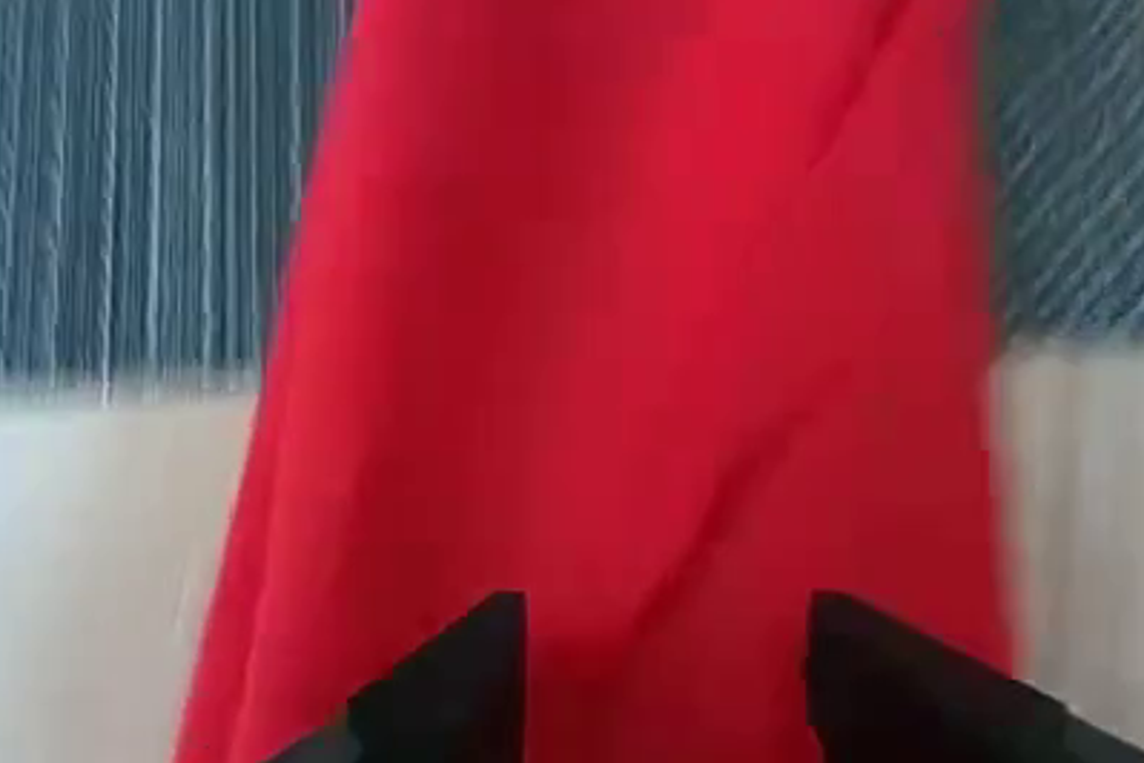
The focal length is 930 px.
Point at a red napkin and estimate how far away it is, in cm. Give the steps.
Location: (623, 408)
Edges: (250, 461), (987, 461)
Size in the image = 987 - 250 = 737 px
Physical size ~ 10.6 cm
Depth = focal length * physical size / size in the image = 930 * 10.6 / 737 = 13.4 cm
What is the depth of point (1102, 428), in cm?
14.5
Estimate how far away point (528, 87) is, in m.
0.14
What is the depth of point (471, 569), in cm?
12.5
